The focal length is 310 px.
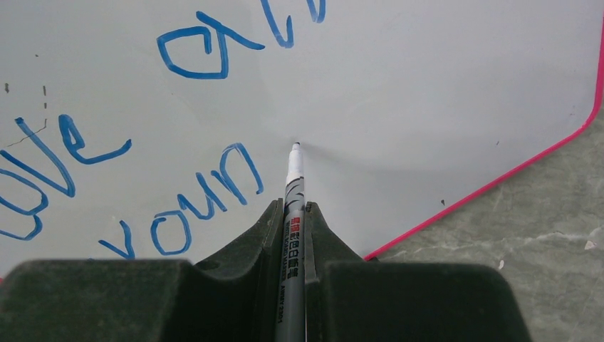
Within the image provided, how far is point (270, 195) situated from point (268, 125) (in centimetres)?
5.1

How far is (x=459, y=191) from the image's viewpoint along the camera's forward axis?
10.14 inches

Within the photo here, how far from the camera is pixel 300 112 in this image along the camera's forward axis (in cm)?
17.8

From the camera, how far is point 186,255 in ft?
0.71

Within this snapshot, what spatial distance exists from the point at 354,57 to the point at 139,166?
13.3 cm

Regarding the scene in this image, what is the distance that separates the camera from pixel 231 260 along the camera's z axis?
78 mm

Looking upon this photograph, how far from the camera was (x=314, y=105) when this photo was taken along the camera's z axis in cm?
17.8

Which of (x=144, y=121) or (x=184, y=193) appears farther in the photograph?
(x=184, y=193)

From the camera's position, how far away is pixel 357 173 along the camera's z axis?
0.21 metres

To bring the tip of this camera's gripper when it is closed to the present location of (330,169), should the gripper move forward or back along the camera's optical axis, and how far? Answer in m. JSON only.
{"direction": "forward", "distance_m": 0.058}

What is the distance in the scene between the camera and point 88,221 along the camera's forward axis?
183mm

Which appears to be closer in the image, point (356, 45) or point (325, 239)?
point (325, 239)

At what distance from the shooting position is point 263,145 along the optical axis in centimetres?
18.4

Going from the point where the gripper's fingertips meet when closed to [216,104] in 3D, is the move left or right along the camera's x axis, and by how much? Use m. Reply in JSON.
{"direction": "left", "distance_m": 0.043}

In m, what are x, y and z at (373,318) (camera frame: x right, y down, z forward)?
(0.007, 0.015, 0.030)

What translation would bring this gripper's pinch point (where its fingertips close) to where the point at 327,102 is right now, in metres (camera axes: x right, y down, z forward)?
(0.017, -0.057, 0.030)

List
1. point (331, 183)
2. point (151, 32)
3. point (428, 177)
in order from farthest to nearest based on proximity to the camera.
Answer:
point (428, 177) > point (331, 183) > point (151, 32)

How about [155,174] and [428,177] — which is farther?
[428,177]

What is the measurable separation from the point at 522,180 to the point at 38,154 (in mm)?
359

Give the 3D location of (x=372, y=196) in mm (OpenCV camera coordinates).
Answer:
(49, 20, 232)

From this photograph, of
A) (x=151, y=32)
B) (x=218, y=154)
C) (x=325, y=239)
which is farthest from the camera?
(x=218, y=154)

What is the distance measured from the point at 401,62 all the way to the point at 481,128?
3.57 inches

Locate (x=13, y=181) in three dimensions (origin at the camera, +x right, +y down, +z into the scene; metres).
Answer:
(-0.153, 0.006, 0.159)

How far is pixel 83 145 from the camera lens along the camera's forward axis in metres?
0.16

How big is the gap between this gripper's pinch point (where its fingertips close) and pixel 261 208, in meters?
0.07

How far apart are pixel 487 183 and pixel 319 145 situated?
0.543 feet

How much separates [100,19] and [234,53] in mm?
57
